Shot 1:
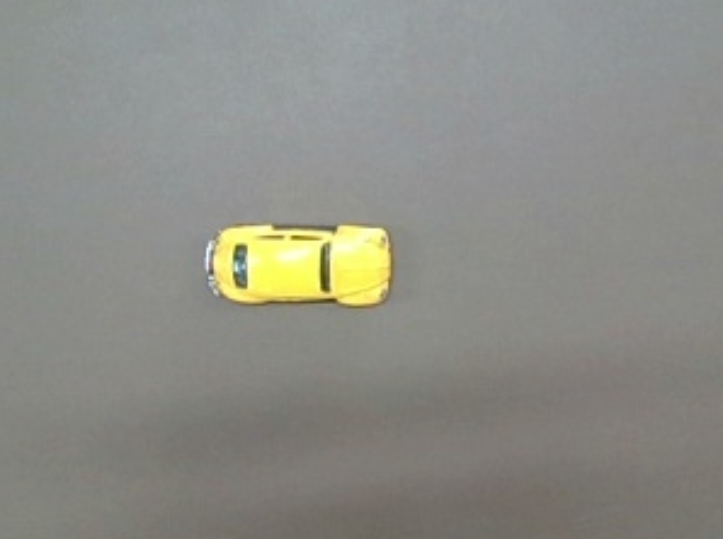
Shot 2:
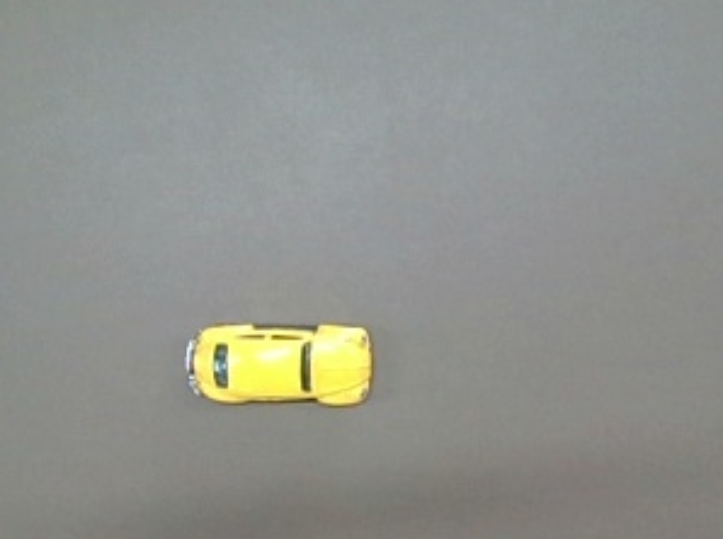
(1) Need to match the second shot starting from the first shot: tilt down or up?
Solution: up
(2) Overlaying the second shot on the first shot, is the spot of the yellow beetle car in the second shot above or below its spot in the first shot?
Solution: below
